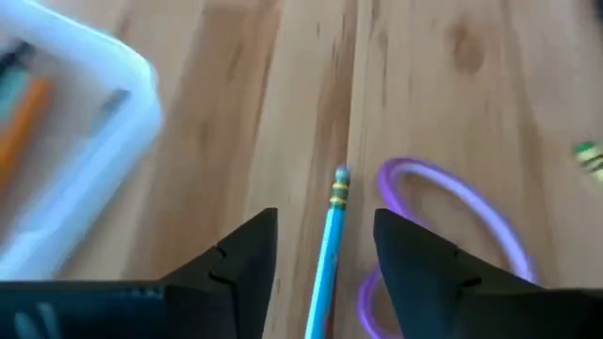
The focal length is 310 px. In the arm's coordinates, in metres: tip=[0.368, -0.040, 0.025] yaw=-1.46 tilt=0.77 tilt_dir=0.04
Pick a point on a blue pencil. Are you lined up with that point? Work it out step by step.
Blue pencil: pixel (329, 235)
Going straight down, the gripper lands at: (324, 237)
Gap right in the picture ≈ 0.001 m
Gap up in the picture ≈ 0.001 m
Picture right, in the arm's axes = (cos(yaw), sin(yaw)) = (cos(-1.46), sin(-1.46)) = (0.111, -0.994)
Picture up, in the arm's axes = (-sin(yaw), cos(yaw)) = (0.994, 0.111)
Move = gap right × picture right + gap up × picture up = 0.001 × (0.111, -0.994) + 0.001 × (0.994, 0.111) = (0.001, -0.001) m
New position = tip + move = (0.368, -0.040) + (0.001, -0.001) = (0.369, -0.041) m
Length of the move = √(0.001² + (-0.001)²) = 0.001 m
Lined up (within 0.02 m)? 0.001 < 0.02, so yes
